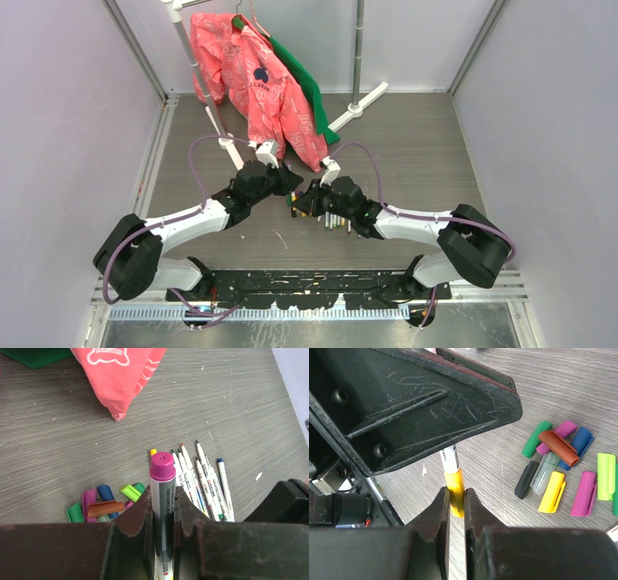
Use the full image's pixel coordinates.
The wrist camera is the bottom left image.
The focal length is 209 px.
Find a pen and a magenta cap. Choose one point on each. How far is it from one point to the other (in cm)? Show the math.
Pen: at (161, 489), depth ≈ 9.4 cm
Magenta cap: at (162, 466), depth ≈ 8.9 cm
Difference in the image plane ≈ 1.0 cm
Depth difference = 9.4 − 8.9 = 0.5 cm
Straight-line distance = √(difference in the image plane² + depth difference²) = √(1.0² + 0.5²) = 1.1 cm
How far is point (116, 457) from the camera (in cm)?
26.9
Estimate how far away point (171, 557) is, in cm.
12.3
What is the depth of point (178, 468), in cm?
31.1
